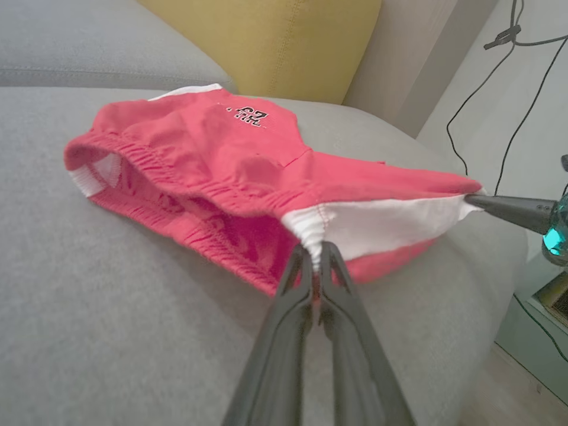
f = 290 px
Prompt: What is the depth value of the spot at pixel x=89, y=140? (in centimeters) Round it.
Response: It's about 18 centimeters away.

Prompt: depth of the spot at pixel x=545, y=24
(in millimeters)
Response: Close to 692 millimeters.

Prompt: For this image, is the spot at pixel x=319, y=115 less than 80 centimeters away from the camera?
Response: Yep.

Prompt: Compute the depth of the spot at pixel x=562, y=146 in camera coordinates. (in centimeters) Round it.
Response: That's 72 centimeters.

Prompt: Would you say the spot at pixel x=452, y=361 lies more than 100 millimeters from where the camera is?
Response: Yep.

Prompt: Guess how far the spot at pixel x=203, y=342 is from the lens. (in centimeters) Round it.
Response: I'd say 16 centimeters.

